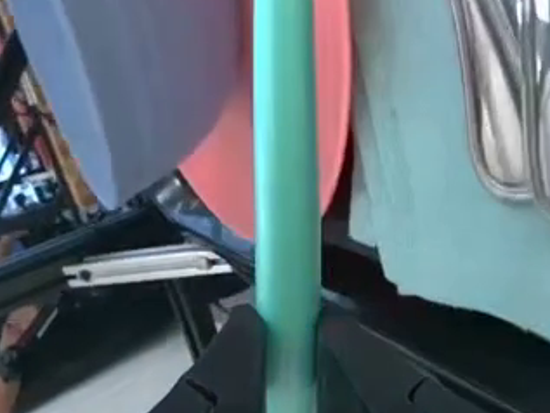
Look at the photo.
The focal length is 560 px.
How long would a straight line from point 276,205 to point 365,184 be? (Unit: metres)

roughly 0.090 metres

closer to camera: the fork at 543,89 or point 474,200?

Pretty sure it's the fork at 543,89.

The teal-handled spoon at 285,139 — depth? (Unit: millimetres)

It's 103 millimetres away.

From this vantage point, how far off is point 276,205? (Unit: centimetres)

I'd estimate 10.3 centimetres.

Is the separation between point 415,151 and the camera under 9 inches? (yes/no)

Yes.

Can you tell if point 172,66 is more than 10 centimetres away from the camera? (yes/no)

Yes.

